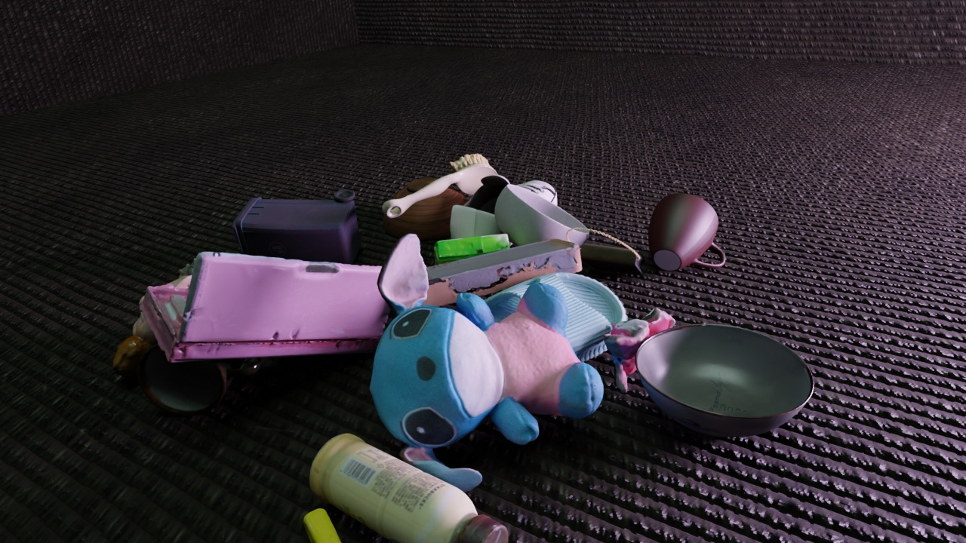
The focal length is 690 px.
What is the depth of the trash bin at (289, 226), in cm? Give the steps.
Edge pixels: (236, 236), (358, 225)
Real size: about 17.6 cm
Size in the image = sqrt((358 - 236)^2 + (236 - 225)^2) = 122 px
Distance = focal length * real size / size in the image = 690 * 17.6 / 122 = 99.5 cm
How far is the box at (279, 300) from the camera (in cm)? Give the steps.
Edge pixels: (140, 309), (383, 298)
Real size: about 24.4 cm
Size in the image = sqrt((383 - 140)^2 + (309 - 298)^2) = 243 px
Distance = focal length * real size / size in the image = 690 * 24.4 / 243 = 69.3 cm
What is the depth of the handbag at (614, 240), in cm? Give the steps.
Edge pixels: (574, 228), (641, 272)
Real size: about 9.7 cm
Size in the image = sqrt((641 - 574)^2 + (272 - 228)^2) = 80 px
Distance = focal length * real size / size in the image = 690 * 9.7 / 80 = 83.7 cm
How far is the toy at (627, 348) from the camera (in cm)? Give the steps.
Edge pixels: (669, 314), (617, 387)
Real size: about 9.2 cm
Size in the image = sqrt((669 - 617)^2 + (387 - 314)^2) = 90 px
Distance = focal length * real size / size in the image = 690 * 9.2 / 90 = 70.5 cm
